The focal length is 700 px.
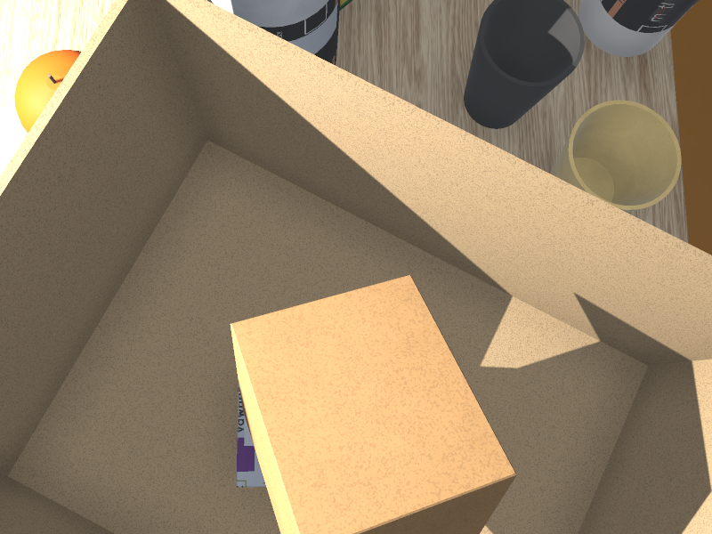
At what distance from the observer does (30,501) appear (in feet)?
1.554

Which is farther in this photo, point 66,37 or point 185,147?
point 66,37

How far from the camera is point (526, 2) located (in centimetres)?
49.7

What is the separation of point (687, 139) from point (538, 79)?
0.953 meters

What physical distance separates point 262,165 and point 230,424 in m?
0.201

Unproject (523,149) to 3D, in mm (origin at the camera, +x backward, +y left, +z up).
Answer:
(-574, -138, 97)

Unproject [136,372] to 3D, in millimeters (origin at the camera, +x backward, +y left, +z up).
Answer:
(-519, 164, -79)

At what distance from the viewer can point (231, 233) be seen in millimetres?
543

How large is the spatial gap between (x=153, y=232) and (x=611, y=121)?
358 millimetres

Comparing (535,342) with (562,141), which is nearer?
(535,342)

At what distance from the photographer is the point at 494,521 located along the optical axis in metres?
0.514

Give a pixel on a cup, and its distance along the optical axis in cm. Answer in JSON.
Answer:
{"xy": [621, 155], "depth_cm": 54.7}

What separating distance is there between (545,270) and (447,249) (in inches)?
3.36

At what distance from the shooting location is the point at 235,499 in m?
0.506

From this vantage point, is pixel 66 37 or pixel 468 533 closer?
pixel 468 533

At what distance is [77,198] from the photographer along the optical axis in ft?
1.291

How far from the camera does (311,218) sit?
0.549 meters

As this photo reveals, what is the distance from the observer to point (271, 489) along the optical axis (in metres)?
0.381
